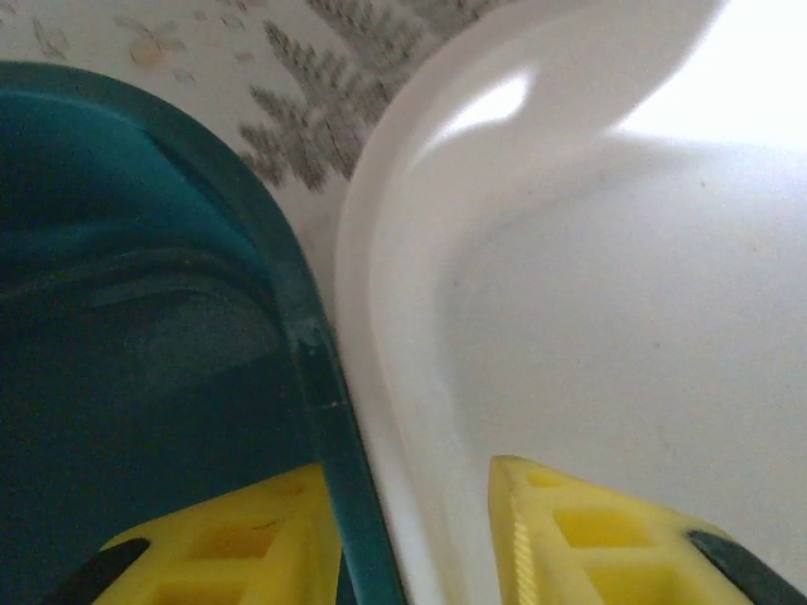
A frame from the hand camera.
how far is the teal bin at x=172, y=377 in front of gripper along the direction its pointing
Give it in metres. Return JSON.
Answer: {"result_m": 0.038}
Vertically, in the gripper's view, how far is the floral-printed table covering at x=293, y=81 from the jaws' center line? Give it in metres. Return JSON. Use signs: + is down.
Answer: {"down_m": -0.068}
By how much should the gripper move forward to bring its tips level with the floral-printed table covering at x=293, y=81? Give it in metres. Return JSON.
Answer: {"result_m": 0.085}
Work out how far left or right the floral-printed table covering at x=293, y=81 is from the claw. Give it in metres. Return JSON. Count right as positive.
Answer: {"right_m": -0.035}
